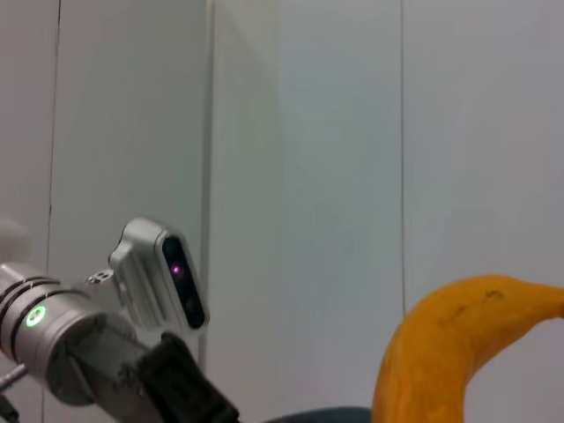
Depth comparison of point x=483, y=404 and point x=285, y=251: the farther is point x=285, y=251.
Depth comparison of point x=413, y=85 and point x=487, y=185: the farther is point x=413, y=85.
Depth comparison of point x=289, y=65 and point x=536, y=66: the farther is point x=289, y=65.
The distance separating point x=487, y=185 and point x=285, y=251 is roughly 42.8 centimeters.
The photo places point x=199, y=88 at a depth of 140.0 centimeters.
